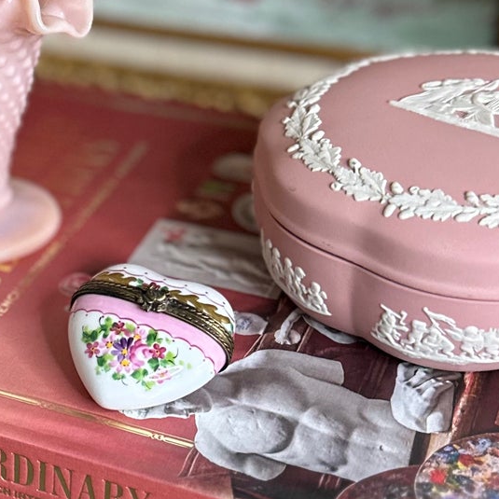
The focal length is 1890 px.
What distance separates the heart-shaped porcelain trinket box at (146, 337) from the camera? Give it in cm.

about 47cm

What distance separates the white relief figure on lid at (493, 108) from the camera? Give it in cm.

about 49cm

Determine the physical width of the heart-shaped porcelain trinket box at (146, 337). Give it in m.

about 0.04m

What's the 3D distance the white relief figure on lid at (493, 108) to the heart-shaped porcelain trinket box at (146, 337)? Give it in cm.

about 11cm

